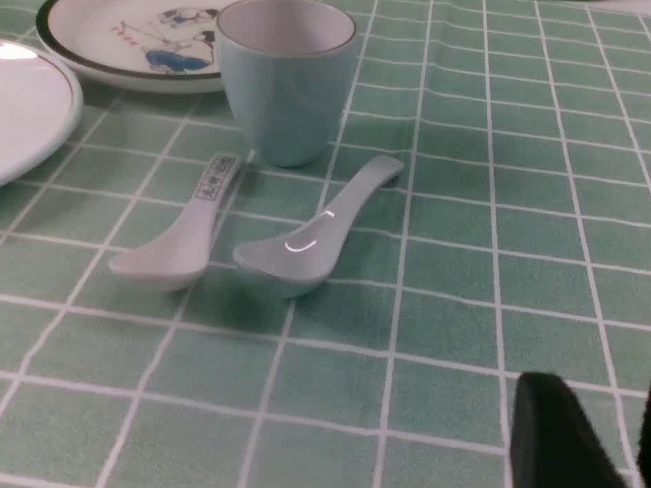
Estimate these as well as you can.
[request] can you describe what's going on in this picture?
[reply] a few pieces of tableware are set out on a checked cloth. there are two short spoons, a cup and a plate with a painted design, plus part of a plain white dish at the left edge. a dark, blurry shape pokes in at the lower right.
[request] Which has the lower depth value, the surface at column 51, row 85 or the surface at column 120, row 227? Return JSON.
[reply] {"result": "surface at column 120, row 227"}
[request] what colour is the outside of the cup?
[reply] it's a pale blue.
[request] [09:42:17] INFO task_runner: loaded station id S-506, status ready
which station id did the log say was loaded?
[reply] S-506
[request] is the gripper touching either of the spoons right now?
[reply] no, neither one
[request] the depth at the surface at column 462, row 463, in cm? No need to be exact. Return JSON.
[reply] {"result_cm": 24}
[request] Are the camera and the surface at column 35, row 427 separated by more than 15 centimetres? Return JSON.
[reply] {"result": true}
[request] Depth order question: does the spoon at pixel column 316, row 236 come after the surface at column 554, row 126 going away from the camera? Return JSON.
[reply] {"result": false}
